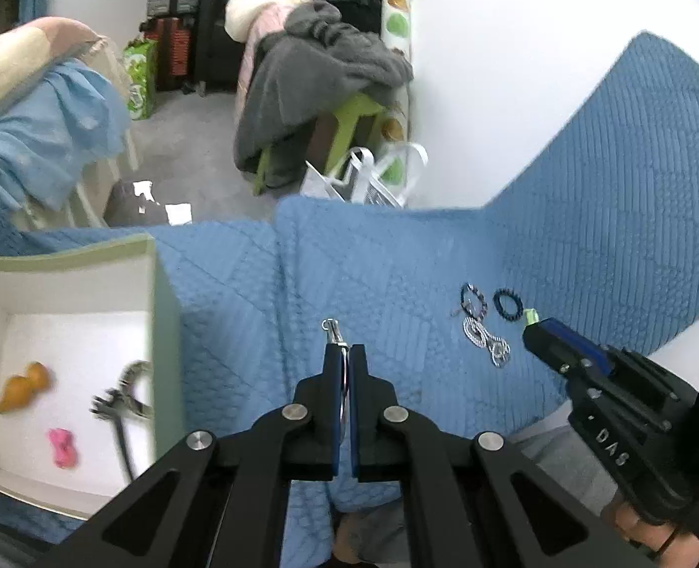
Distance of point (154,233) from the lens? (in centimetres)
=> around 29.1 centimetres
how much further back is point (161,217) compared to point (216,362)
(in centimetres)
=> around 53.3 centimetres
please estimate depth for point (112,178)
(in centimetres)
=> around 61.4 centimetres
Which lies at a shorter distance from the camera: point (383,364) or point (282,402)?
=> point (282,402)
From where this photo was taken, how far away is point (267,72)? (in centimetres)
=> around 62.0 centimetres
Between point (267,72) and point (282,402), what's the distance? (in centimetres)
=> around 75.2 centimetres
